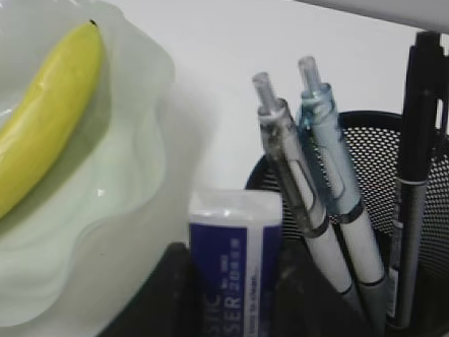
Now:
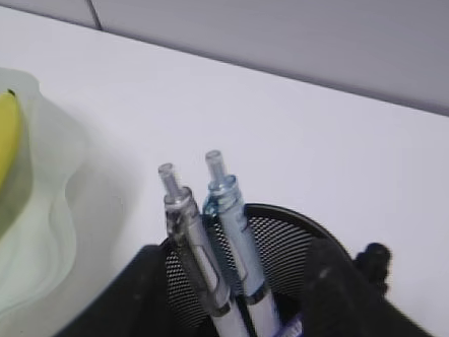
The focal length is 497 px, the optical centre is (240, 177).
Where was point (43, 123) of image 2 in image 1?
[125, 52]
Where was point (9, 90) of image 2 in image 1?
[91, 21]
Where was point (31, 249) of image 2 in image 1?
[112, 176]
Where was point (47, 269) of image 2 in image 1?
[127, 195]
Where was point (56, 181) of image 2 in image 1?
[136, 111]
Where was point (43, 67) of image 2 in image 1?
[117, 6]
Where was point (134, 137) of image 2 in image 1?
[210, 74]
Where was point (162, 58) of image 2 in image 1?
out of view
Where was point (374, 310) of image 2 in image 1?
on the gripper
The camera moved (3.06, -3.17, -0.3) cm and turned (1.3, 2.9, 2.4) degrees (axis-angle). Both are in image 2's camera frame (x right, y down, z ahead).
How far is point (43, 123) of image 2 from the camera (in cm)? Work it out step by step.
Match in image 1: (125, 52)
Lens distortion: small
With the camera's turn undone = (125, 52) rotated by (-1.3, -2.9, -2.4) degrees = (94, 68)
Parallax in y = 68 - 123 = -55 px
Pixels from centre = 68 - 177 = -109 px
Depth = (focal length * move down - pixels from centre * move ahead) / parallax = (497 * (-3.17) - (-109) * (-0.3)) / (-55) = (-1575.49 - 32.7) / (-55) = -1608.19 / (-55) = 29.2 cm
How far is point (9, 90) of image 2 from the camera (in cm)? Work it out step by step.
Match in image 1: (91, 21)
Lens distortion: small
With the camera's turn undone = (91, 21) rotated by (-1.3, -2.9, -2.4) degrees = (58, 38)
Parallax in y = 38 - 90 = -52 px
Pixels from centre = 38 - 177 = -139 px
Depth = (focal length * move down - pixels from centre * move ahead) / parallax = (497 * (-3.17) - (-139) * (-0.3)) / (-52) = (-1575.49 - 41.7) / (-52) = -1617.19 / (-52) = 31.1 cm
